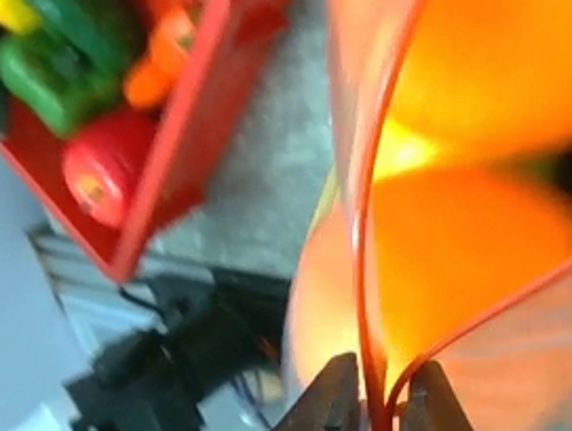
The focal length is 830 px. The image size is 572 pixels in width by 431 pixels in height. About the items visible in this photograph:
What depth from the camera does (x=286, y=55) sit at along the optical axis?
494 millimetres

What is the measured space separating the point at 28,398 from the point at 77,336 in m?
0.077

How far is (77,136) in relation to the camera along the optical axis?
58.0cm

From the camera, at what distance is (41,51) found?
0.568m

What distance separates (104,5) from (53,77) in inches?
2.38

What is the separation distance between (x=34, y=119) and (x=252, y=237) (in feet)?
0.580

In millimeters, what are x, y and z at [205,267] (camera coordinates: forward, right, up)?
(663, -61, -41)

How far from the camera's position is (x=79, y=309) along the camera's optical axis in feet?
2.840

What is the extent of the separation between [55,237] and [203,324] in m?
0.272

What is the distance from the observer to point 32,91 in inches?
22.61

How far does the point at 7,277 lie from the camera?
0.848 meters

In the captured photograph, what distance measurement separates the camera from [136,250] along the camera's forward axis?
560 mm

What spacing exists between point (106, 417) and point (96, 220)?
140 mm

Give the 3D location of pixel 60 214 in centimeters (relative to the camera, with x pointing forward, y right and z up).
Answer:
(61.4, -15.6, 0.0)

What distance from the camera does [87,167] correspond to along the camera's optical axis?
1.873 feet

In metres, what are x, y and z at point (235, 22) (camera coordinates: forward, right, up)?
(0.401, -0.022, 0.089)

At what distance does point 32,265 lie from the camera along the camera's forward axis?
2.839 ft

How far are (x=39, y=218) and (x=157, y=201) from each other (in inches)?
14.85
